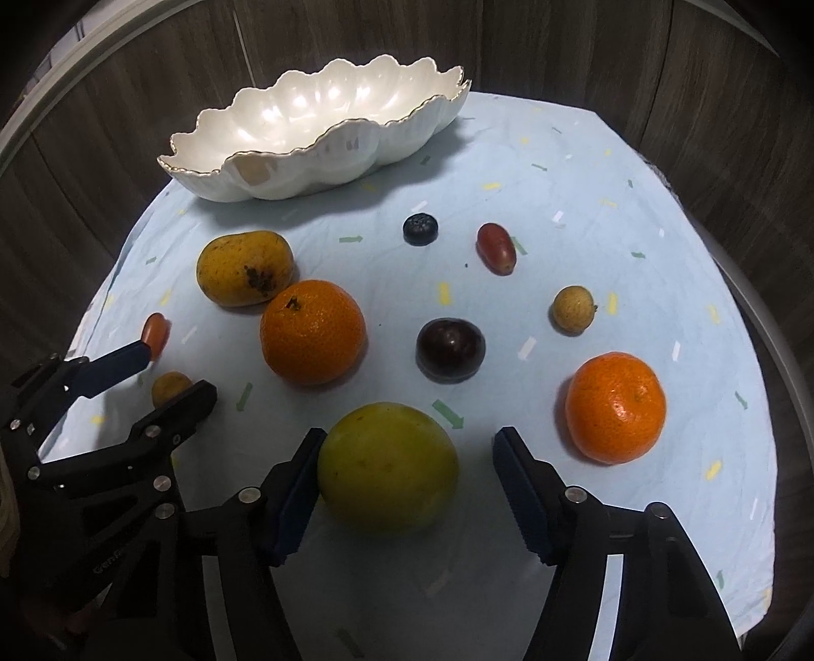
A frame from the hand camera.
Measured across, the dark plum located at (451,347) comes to 2.8 centimetres.
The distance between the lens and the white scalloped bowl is 26.6 centimetres.
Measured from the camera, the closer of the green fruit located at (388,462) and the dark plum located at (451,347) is the green fruit.
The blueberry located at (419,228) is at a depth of 17.1 centimetres.
